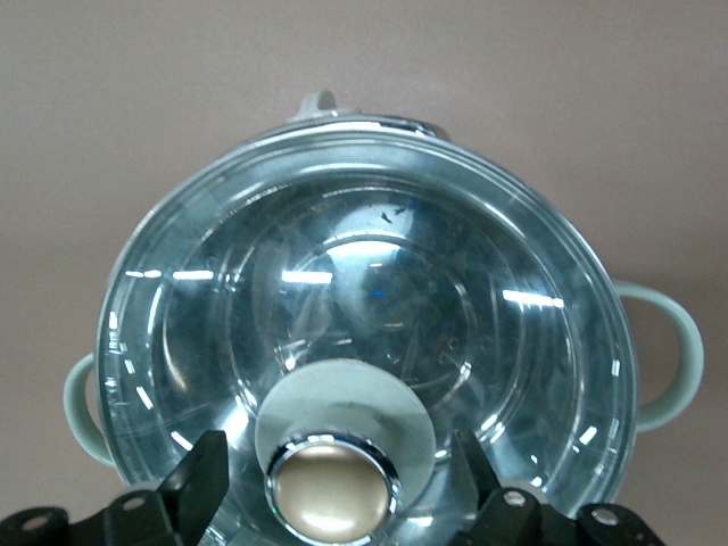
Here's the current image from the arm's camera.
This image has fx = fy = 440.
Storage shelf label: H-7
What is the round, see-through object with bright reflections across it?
A transparent pot lid
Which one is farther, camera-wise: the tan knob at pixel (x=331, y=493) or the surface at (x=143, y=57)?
the surface at (x=143, y=57)
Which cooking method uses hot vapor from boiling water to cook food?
Steaming
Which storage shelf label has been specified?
The specified storage shelf label is H-7.
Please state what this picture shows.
The picture shows a pot with a transparent lid and pale green handles, viewed from above with black gripper fingers at the lower edge.
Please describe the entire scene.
A round pot with a clear lid rests on a plain brownish surface, and bright light reflections are scattered across the lid. The pot has pale green side handles, and the lid has a knob with a shiny metallic rim. Two black gripper fingers extend into view from the bottom, one on each side of the knob.
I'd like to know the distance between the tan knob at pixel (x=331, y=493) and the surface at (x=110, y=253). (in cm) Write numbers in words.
twenty-eight centimetres
